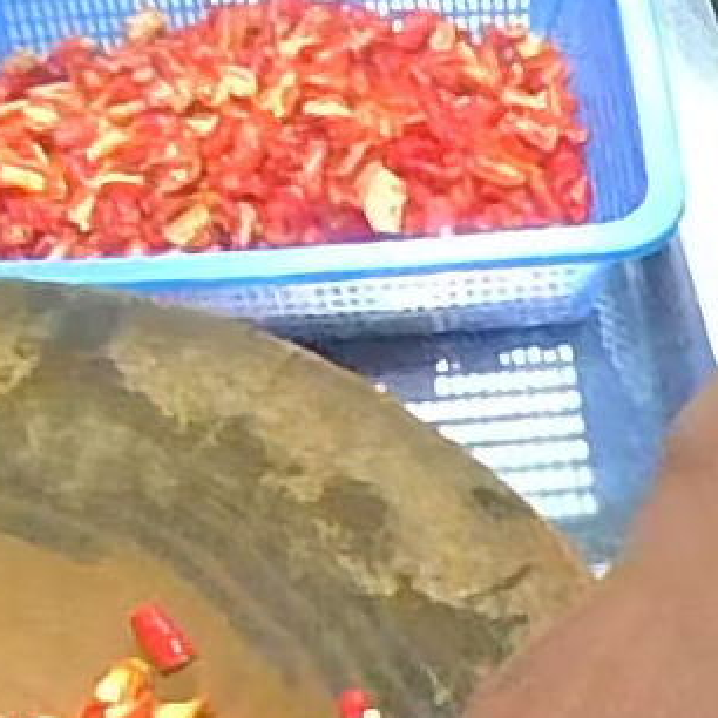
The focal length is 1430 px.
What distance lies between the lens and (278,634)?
0.377 meters

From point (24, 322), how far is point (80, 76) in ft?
0.647

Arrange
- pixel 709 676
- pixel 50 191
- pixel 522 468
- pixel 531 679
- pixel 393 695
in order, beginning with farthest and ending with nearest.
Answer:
pixel 50 191 → pixel 522 468 → pixel 393 695 → pixel 531 679 → pixel 709 676

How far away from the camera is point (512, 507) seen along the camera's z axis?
15.50 inches

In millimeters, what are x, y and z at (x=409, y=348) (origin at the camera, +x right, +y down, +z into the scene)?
(19, -4, 534)

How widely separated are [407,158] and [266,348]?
0.450ft

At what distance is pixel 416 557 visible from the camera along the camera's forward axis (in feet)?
1.259

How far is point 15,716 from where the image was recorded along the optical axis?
0.362 metres

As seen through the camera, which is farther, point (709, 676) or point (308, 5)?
point (308, 5)

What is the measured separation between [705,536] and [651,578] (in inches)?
0.44

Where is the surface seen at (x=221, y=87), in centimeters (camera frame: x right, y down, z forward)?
(-5.4, -10.7, 56.0)

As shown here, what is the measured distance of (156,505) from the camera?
0.404 metres

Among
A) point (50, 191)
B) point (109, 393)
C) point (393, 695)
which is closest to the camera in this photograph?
point (393, 695)

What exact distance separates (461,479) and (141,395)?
98 mm

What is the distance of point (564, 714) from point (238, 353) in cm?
21.8

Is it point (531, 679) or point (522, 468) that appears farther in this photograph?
point (522, 468)

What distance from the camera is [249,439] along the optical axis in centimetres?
41.2

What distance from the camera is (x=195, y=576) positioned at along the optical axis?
39.0 centimetres

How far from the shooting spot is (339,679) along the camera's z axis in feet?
1.208

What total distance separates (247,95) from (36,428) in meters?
0.190

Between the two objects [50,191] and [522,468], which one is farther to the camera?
[50,191]

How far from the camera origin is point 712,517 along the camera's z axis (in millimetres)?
236

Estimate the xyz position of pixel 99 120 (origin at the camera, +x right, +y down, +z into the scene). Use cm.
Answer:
(-10.5, -9.7, 57.6)
